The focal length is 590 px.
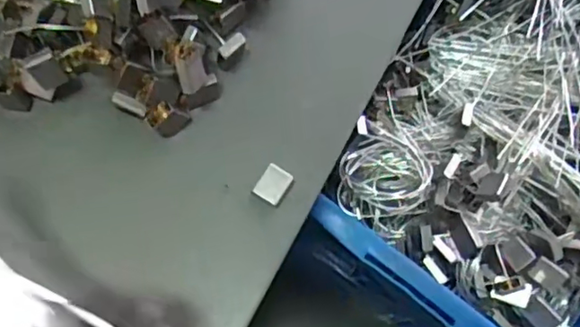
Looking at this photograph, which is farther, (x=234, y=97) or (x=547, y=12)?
(x=547, y=12)

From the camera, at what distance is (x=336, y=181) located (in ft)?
2.114

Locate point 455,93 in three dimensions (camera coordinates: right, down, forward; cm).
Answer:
(19.1, -8.0, 68.6)

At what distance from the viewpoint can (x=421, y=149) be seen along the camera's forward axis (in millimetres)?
665

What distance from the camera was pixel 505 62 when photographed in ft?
2.290

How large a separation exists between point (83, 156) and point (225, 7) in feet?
0.624

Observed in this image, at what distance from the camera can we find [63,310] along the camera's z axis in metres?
0.363

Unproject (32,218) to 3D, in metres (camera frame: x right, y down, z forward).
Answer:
(-0.224, 0.048, 0.504)

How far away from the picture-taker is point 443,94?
68.9 cm

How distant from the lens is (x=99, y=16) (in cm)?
49.1

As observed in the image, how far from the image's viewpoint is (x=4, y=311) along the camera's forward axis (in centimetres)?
35.1

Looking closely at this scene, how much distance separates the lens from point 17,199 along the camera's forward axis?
50.8 cm

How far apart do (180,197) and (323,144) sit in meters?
0.139

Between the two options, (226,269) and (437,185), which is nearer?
(226,269)

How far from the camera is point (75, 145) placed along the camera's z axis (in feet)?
1.761

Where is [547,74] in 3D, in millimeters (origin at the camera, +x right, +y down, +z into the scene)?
(291, -101, 678)

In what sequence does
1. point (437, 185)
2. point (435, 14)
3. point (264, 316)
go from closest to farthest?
point (437, 185)
point (435, 14)
point (264, 316)

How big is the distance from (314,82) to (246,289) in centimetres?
20.7

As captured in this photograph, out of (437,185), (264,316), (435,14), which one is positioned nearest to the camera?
(437,185)

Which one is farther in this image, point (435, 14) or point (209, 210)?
point (435, 14)

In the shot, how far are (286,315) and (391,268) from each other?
623 mm

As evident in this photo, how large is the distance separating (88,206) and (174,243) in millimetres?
84

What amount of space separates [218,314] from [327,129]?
19.3 centimetres
